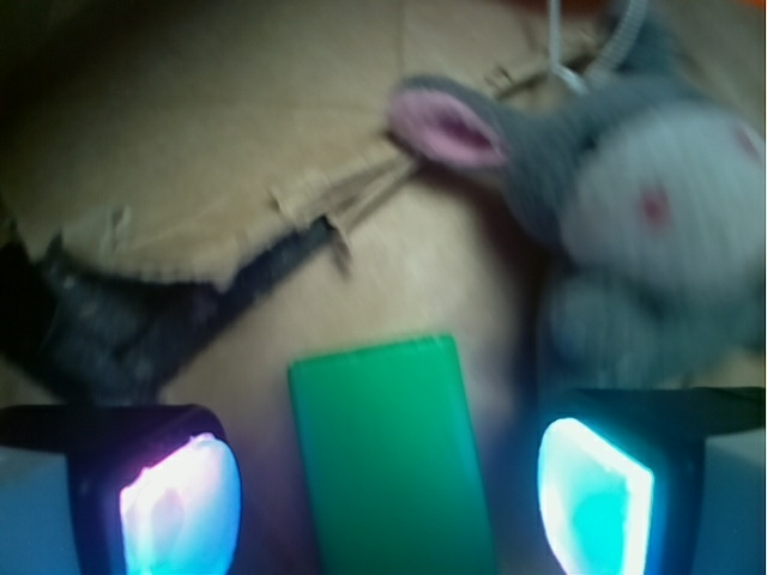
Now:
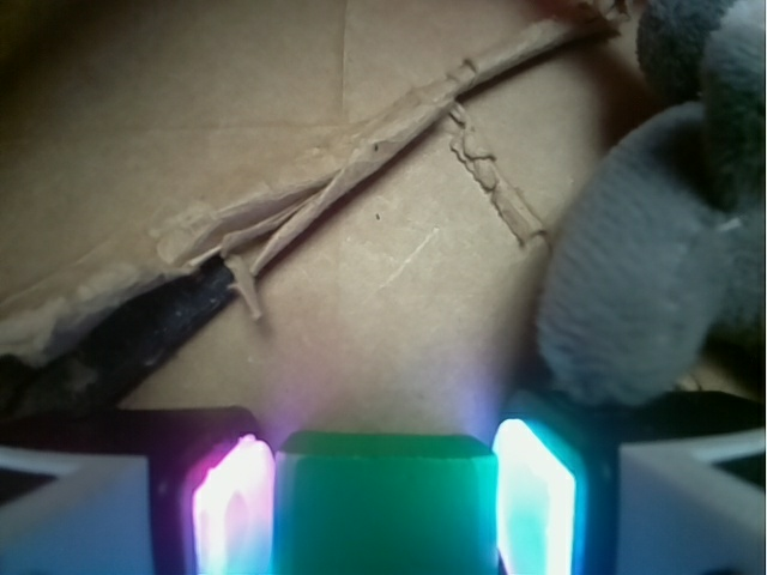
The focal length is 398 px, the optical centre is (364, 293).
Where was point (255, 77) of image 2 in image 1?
[329, 65]
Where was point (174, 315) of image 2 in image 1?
[283, 259]
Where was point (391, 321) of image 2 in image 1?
[442, 268]
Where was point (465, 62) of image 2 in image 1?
[500, 70]
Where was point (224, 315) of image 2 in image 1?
[315, 261]
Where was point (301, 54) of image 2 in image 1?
[367, 49]
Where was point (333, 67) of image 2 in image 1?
[394, 63]
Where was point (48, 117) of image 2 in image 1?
[135, 83]
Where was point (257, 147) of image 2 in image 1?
[336, 127]
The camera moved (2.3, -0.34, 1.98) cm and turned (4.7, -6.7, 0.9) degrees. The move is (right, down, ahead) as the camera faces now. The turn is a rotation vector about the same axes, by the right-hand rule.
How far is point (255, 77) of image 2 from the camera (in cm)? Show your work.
Match in image 1: (329, 65)
Lens distortion: small
Without the rotation = (329, 65) rotated by (-4.7, 6.7, -0.9) degrees = (373, 107)
Shift in x = 373 - 255 = 118 px
Pixels from centre = 373 - 364 = 9 px
Depth = (focal length × move right - pixels from centre × move ahead) / shift = (398 × 2.3 - 9 × 1.98) / 118 = (915.4 - 17.82) / 118 = 897.58 / 118 = 7.6 cm
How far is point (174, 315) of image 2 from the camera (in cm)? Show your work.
Match in image 1: (283, 259)
Lens distortion: small
Without the rotation = (283, 259) rotated by (-4.7, 6.7, -0.9) degrees = (331, 293)
Shift in x = 331 - 174 = 157 px
Pixels from centre = 331 - 364 = -33 px
Depth = (focal length × move right - pixels from centre × move ahead) / shift = (398 × 2.3 - (-33) × 1.98) / 157 = (915.4 - (-65.34)) / 157 = 980.74 / 157 = 6.2 cm
